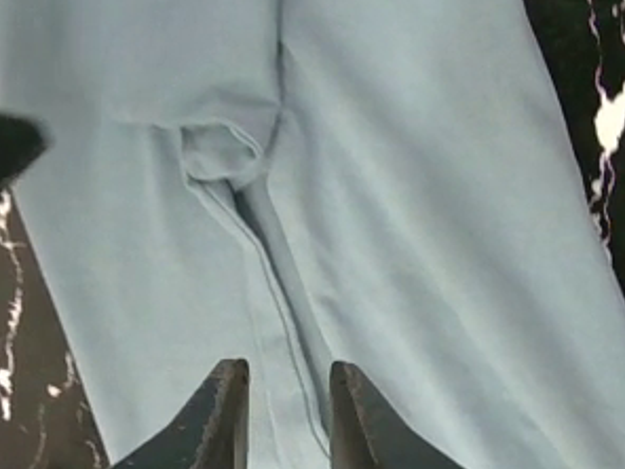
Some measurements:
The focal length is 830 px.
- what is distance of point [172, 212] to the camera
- around 368 mm
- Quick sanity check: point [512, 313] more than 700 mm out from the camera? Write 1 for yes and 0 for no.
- 0
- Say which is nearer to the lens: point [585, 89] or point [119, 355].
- point [585, 89]
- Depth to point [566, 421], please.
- around 321 mm
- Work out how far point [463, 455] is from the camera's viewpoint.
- around 335 mm
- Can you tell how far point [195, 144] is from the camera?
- around 360 mm
